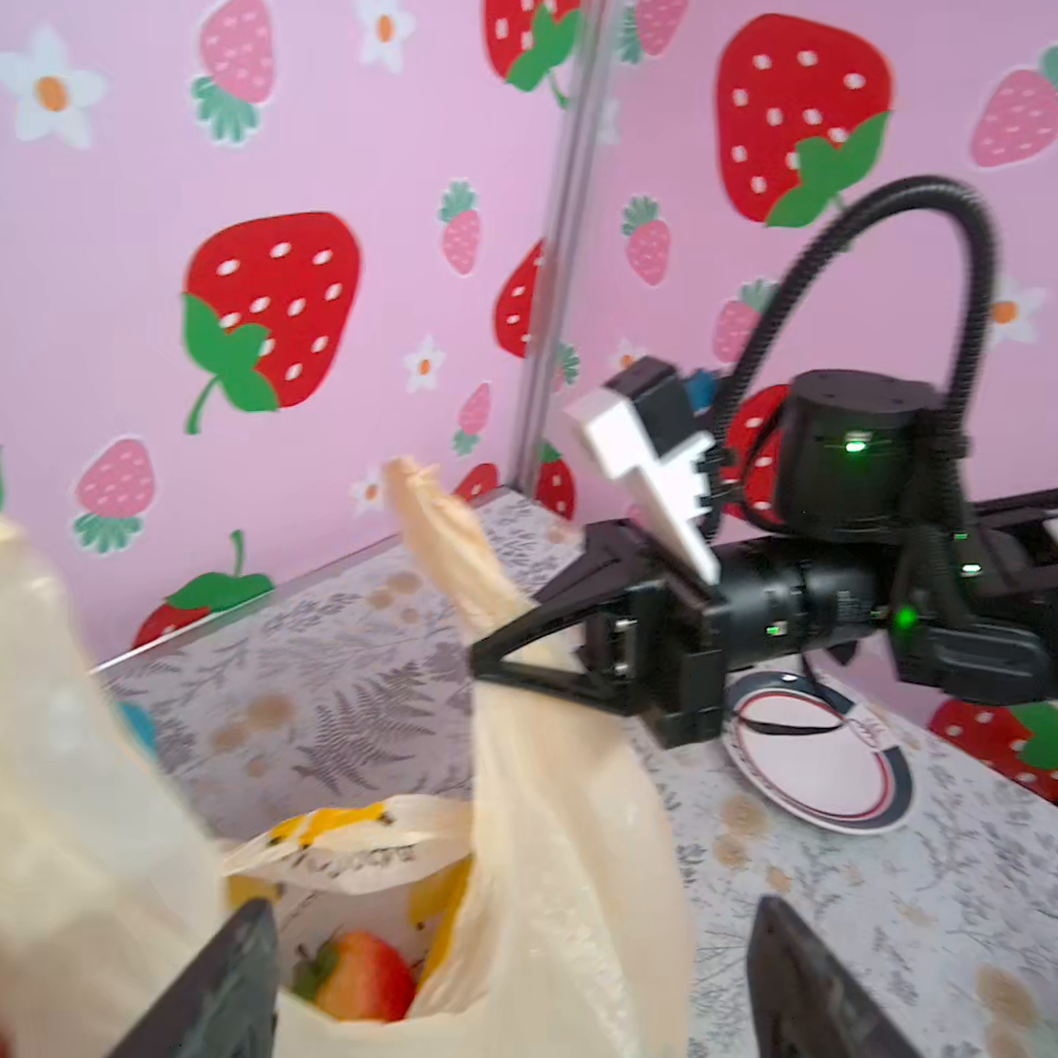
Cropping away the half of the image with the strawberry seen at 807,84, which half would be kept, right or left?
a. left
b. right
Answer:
a
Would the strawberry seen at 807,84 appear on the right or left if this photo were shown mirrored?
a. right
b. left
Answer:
b
